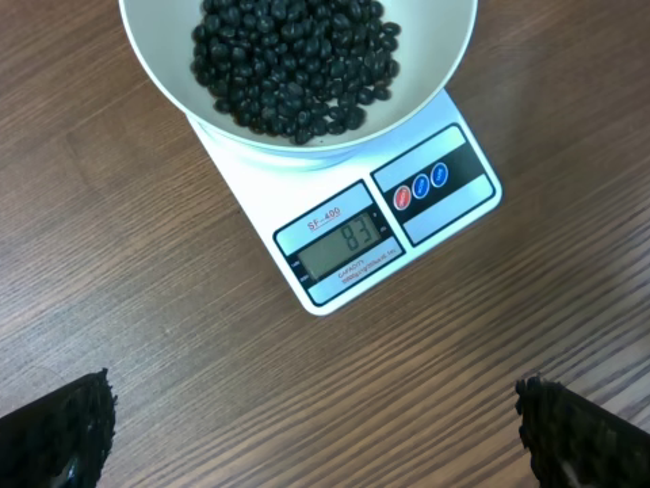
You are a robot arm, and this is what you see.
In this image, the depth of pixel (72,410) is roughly 0.081 meters.
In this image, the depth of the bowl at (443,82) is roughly 0.201 meters.
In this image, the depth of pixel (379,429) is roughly 0.290 meters.
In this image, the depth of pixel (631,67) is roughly 0.318 meters.
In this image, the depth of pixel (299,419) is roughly 0.288 meters.
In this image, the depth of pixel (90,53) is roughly 0.300 meters.
